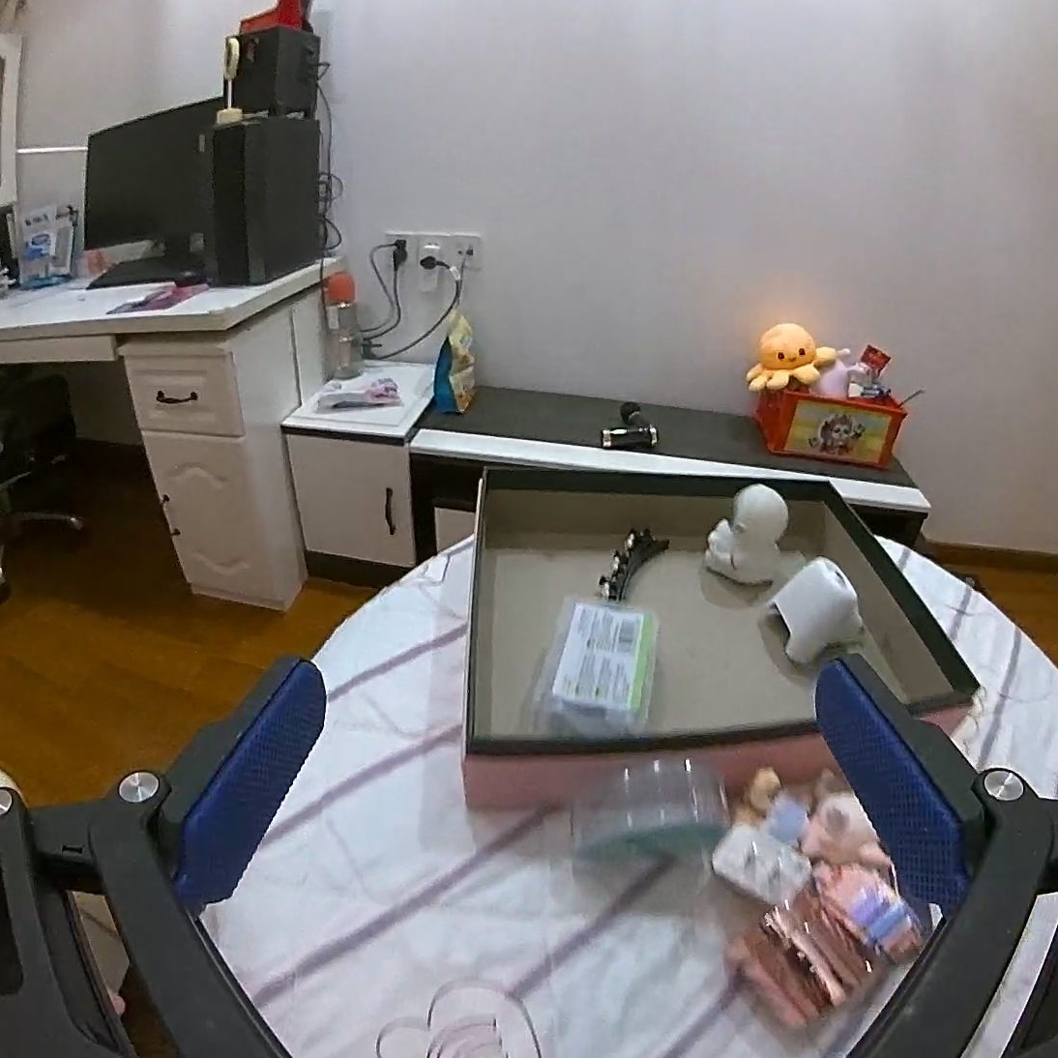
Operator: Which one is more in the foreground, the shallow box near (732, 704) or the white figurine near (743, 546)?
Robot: The shallow box.
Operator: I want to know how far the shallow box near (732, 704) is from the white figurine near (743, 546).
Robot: 12.6 centimetres.
